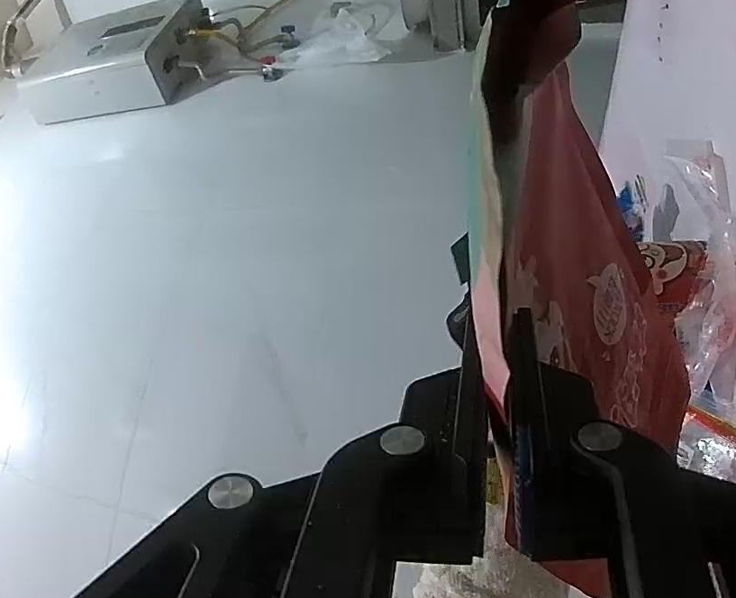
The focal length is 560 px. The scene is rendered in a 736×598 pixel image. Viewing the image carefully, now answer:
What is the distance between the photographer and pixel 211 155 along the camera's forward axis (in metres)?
1.187

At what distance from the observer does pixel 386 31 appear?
128.0cm

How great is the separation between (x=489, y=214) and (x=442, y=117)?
1067mm

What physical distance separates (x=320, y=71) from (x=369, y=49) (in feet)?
0.527

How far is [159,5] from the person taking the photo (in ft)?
4.535

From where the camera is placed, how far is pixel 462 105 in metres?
1.106

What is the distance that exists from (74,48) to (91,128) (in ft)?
0.891

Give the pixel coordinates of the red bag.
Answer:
(572,305)

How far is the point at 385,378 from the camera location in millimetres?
806

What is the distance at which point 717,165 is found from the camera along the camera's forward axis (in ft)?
0.896

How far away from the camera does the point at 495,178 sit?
0.318 feet

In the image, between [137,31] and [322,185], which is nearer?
[322,185]

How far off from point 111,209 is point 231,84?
0.459 m

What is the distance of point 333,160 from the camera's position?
42.72 inches

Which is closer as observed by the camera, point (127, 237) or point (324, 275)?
point (324, 275)

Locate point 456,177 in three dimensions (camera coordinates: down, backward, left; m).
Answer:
(-0.221, -0.989, -0.160)

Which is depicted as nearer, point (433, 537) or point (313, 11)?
point (433, 537)

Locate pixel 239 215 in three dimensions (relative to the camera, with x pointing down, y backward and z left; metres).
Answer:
(-0.152, -1.057, 0.253)
